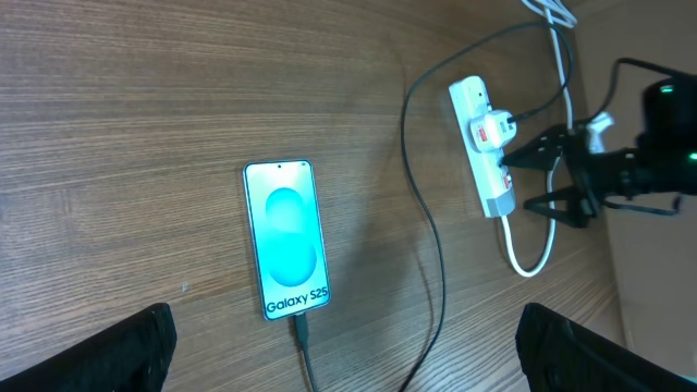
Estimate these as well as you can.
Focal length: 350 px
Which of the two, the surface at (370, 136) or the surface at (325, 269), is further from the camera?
the surface at (370, 136)
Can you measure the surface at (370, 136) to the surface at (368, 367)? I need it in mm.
258 millimeters
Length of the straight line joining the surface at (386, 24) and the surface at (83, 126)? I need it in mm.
351 millimeters
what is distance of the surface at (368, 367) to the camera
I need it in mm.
381 millimeters
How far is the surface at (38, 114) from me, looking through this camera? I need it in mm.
247 millimeters
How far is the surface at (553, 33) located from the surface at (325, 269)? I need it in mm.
682 millimeters
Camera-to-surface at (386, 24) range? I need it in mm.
448 millimeters
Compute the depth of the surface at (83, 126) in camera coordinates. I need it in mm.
261 millimeters
